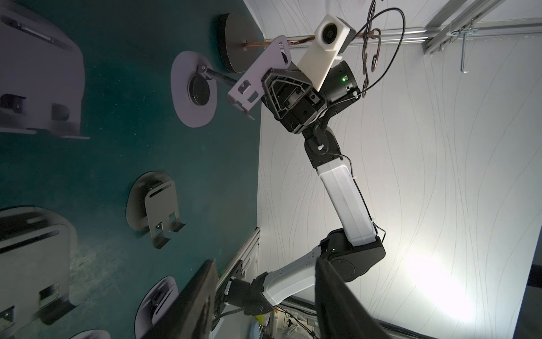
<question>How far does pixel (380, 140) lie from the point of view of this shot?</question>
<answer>69.0cm</answer>
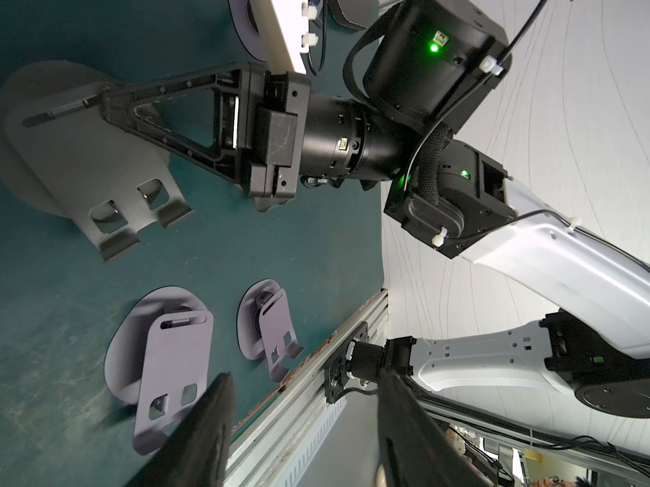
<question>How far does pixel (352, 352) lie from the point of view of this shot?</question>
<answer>52.9cm</answer>
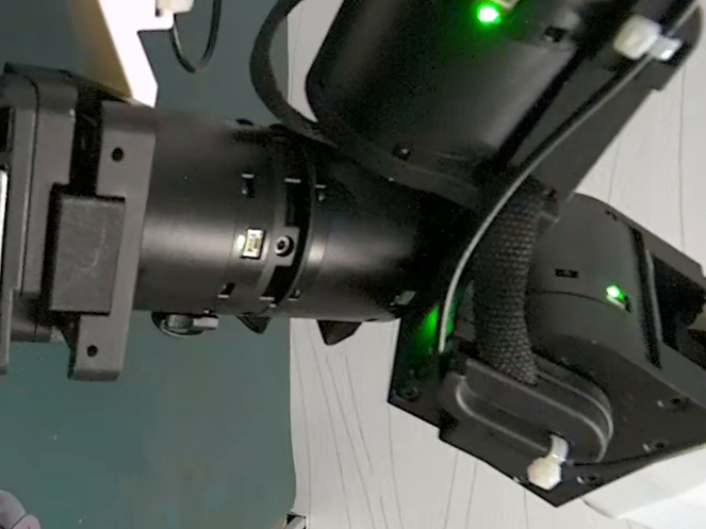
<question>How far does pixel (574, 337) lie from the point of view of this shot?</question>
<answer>22.2cm</answer>
